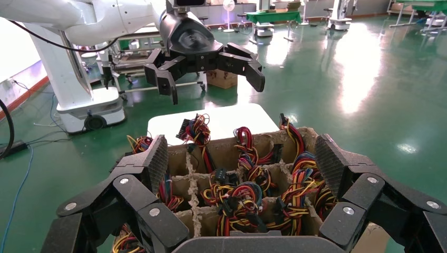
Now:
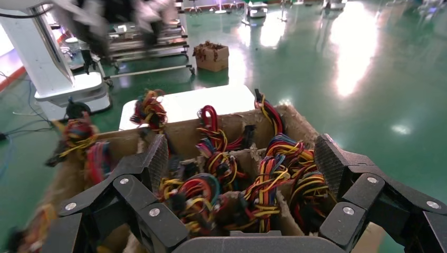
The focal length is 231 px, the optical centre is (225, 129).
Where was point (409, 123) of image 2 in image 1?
[414, 142]
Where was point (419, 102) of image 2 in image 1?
[423, 122]
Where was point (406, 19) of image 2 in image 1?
[409, 40]
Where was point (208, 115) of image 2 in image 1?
[243, 135]
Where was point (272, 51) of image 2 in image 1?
[278, 69]
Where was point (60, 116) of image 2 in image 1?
[79, 128]
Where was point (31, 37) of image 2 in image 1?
[59, 55]
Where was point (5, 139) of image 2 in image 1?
[26, 148]
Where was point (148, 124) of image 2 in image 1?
[194, 141]
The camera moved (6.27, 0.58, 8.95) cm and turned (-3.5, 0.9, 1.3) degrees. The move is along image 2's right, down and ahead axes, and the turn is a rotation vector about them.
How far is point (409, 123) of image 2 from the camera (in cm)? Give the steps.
Match in image 1: (414, 142)
Lens distortion: small
With the camera's turn undone = (414, 142) rotated by (3.5, -0.9, -1.3) degrees = (408, 124)
Parallax in x = 408 − 409 = -1 px, too small to triangulate
Depth ≈ 199.5 cm
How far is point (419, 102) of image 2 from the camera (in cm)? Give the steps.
Match in image 1: (423, 122)
Lens distortion: small
With the camera's turn undone = (423, 122) rotated by (3.5, -0.9, -1.3) degrees = (417, 104)
Parallax in x = 417 − 419 = -2 px, too small to triangulate
Depth ≈ 225.4 cm
